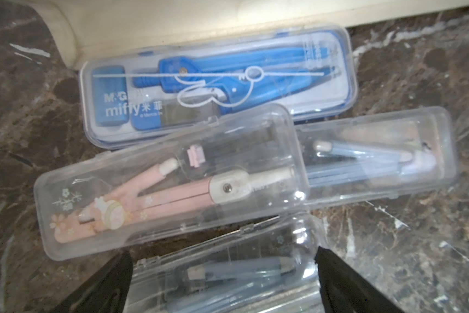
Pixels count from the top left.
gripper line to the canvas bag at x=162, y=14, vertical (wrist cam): 4.2 inches up
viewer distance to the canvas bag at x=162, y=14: 3.9 inches
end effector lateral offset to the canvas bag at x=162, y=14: 1.3 inches left
